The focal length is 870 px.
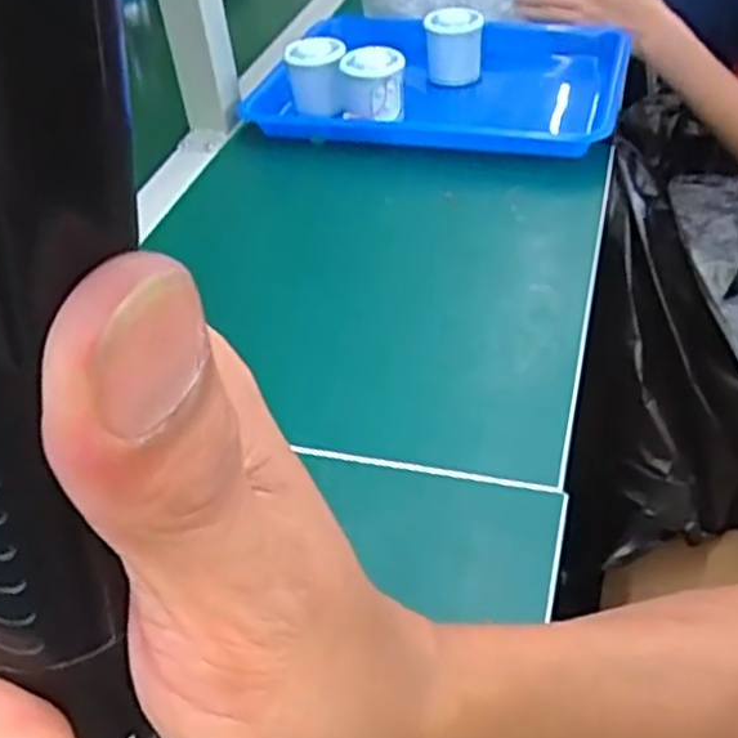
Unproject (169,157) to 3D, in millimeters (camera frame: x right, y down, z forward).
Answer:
(-187, -198, 816)

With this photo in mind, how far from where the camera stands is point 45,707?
0.439 ft

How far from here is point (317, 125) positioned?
77.0 cm

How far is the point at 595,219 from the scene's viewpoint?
2.207 ft

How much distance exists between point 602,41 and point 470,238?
344 millimetres

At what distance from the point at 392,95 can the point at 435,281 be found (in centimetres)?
21.9

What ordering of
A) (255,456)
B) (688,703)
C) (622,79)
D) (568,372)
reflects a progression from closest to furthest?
(255,456) → (688,703) → (568,372) → (622,79)

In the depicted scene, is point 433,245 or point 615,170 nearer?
point 433,245

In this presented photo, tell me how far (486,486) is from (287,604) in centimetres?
35.2

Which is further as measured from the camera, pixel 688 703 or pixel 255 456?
pixel 688 703

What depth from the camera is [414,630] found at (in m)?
0.19

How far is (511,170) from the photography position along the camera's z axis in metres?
0.73

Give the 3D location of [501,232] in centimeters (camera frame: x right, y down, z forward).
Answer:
(10.1, -10.4, 66.1)

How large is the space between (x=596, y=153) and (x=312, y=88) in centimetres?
26.4

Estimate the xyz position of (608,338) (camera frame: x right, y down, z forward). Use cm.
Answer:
(21.7, -2.8, 78.9)

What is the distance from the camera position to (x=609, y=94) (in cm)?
89.7

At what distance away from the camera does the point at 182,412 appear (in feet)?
0.34

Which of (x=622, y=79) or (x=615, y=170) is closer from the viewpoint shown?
(x=615, y=170)

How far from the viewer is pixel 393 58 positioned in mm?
756

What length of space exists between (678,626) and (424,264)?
42.3 centimetres

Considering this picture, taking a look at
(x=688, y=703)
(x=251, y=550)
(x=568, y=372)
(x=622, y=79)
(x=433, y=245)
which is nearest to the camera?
(x=251, y=550)

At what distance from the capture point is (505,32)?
2.936 feet

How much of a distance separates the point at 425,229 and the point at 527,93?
13.24 inches
